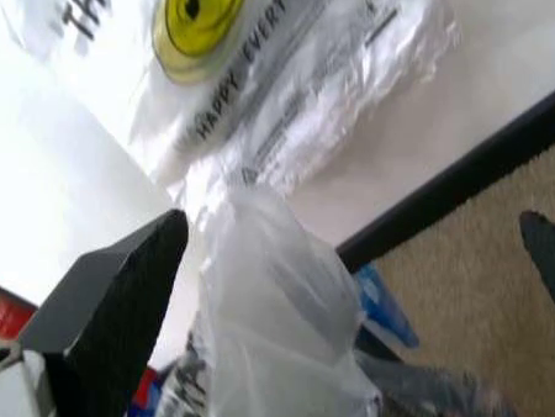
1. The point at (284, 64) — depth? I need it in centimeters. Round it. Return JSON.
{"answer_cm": 39}
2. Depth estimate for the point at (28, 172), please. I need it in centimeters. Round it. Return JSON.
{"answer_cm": 64}
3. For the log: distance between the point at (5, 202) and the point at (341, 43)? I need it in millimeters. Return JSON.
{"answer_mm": 629}
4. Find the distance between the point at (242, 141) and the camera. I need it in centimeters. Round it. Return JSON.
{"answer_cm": 44}
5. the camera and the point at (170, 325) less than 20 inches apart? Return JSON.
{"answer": false}
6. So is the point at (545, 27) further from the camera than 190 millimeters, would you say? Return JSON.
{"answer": true}
